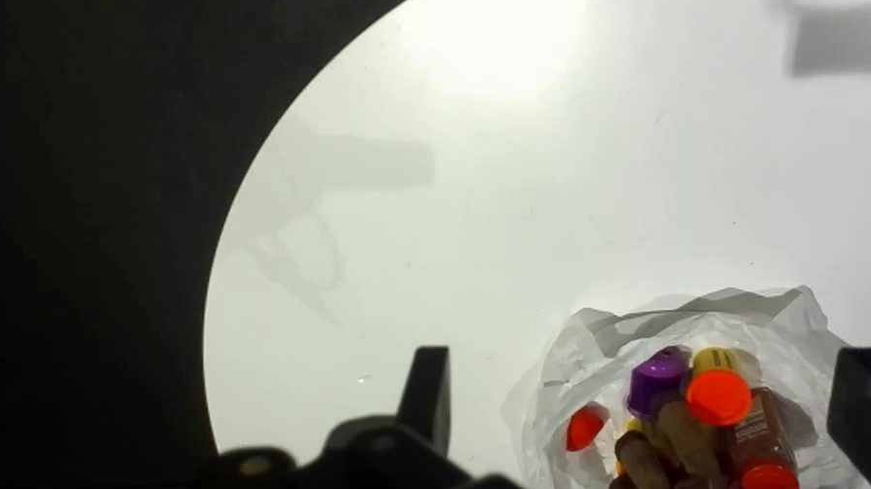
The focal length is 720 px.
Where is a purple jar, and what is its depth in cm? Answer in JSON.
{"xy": [658, 374], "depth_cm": 60.3}
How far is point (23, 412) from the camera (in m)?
2.046
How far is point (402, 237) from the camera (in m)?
0.651
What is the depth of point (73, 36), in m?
1.527
